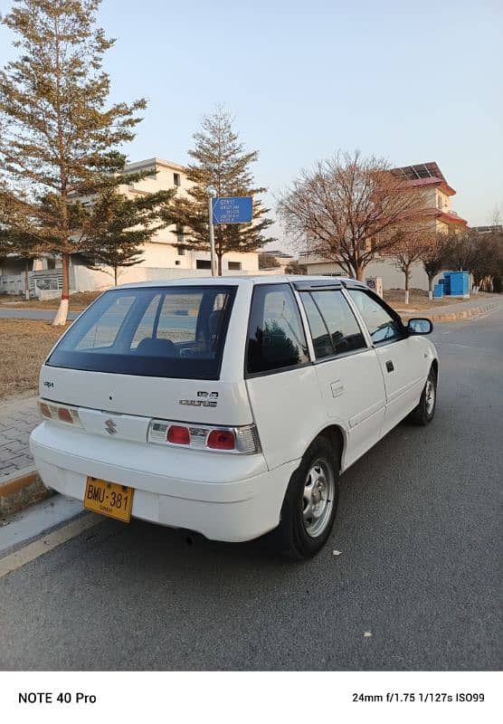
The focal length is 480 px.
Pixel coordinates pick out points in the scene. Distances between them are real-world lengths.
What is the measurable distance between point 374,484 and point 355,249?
18.3 meters

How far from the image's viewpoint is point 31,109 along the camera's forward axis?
46.8 ft

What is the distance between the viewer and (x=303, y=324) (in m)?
2.92

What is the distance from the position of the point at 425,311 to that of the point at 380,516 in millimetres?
22211

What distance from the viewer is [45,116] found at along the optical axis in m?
14.4

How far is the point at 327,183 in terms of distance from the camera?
66.7 ft

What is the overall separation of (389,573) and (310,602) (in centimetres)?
50

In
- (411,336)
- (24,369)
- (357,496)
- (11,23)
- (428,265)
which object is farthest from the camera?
(428,265)

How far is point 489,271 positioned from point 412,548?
4917 centimetres

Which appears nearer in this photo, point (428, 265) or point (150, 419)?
point (150, 419)

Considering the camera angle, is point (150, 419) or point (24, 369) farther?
point (24, 369)

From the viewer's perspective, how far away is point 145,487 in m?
2.39

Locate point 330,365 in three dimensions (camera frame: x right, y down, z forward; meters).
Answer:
(0.49, 0.02, 2.99)

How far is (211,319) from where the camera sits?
8.71 ft

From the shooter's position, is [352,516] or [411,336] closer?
[352,516]

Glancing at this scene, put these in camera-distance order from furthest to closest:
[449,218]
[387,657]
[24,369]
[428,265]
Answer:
[449,218] > [428,265] > [24,369] > [387,657]

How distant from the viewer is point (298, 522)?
2.62 meters

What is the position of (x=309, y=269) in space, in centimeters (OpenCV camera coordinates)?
(654, -1040, 5391)

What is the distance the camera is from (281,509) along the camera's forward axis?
8.21ft

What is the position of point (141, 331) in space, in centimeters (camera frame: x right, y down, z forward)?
(-71, -19, 309)

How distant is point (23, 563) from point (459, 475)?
10.6 feet

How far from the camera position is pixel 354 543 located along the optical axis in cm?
295

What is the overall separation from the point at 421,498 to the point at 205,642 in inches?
79.4
